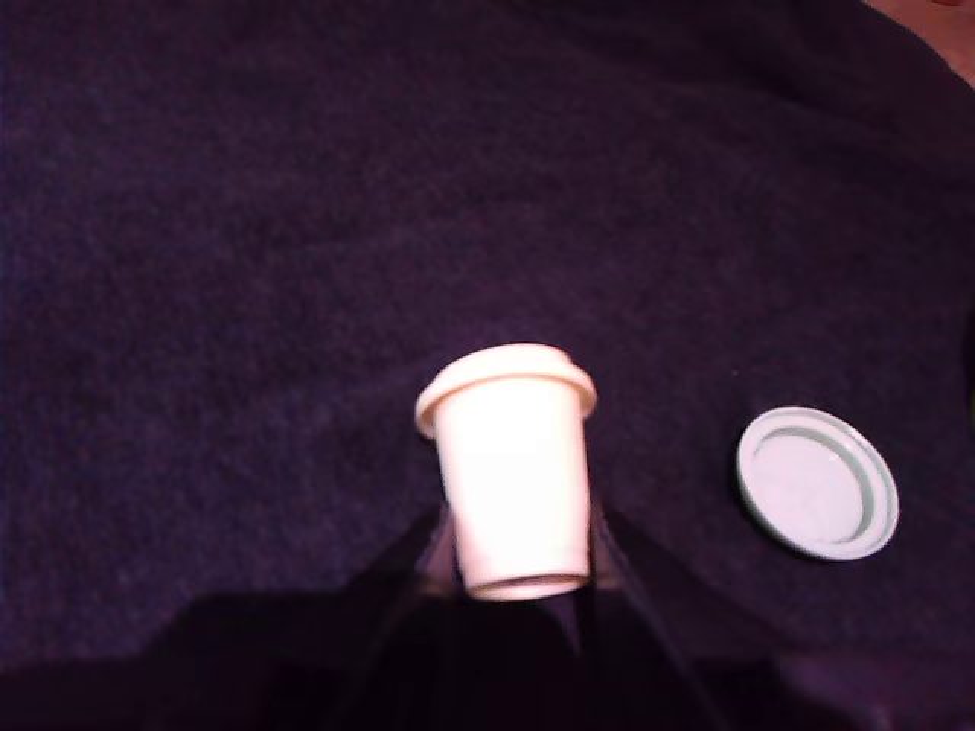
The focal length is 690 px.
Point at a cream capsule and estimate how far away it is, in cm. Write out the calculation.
Position in the image: (511, 474)
Opposite edges: (441, 472), (587, 472)
Apparent size = 587 - 441 = 146 px
Physical size ≈ 2.6 cm
Distance = focal length · physical size / apparent size = 690 · 2.6 / 146 = 12.3 cm
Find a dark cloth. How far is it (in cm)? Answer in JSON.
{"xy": [229, 230], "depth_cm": 17.9}
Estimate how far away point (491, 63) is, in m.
0.248
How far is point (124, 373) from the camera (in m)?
0.149
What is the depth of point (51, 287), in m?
0.159
